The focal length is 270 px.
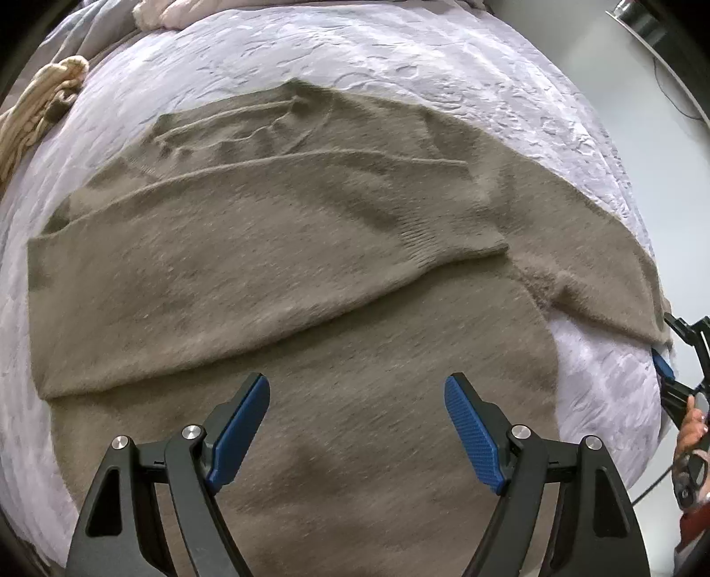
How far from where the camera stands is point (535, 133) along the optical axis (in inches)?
7.73

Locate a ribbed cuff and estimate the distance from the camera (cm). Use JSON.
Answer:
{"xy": [453, 235], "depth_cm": 16.4}

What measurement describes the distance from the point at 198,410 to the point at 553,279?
0.255 m

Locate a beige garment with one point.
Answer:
(35, 107)

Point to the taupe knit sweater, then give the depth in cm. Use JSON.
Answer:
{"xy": [284, 266], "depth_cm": 14.4}

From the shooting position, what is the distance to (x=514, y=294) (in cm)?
15.9

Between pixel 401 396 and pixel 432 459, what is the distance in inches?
1.74

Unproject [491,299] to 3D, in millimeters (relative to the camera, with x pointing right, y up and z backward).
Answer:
(86, 1, -157)

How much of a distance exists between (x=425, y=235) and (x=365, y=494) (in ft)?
0.514

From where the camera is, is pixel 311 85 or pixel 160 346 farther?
pixel 311 85

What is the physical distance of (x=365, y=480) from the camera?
126 mm

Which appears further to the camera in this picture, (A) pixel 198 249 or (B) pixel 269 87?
(B) pixel 269 87

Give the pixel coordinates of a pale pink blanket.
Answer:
(177, 11)

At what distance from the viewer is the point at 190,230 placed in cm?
14.1

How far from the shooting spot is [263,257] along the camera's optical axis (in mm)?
144

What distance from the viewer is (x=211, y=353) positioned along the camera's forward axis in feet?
0.420

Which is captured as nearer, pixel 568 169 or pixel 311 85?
pixel 311 85

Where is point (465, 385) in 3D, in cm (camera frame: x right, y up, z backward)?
(4.3, -3.3, -9.7)

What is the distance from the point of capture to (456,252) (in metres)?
0.158

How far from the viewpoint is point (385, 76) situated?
19.0cm

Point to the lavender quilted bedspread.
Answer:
[444, 57]

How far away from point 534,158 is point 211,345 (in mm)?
300
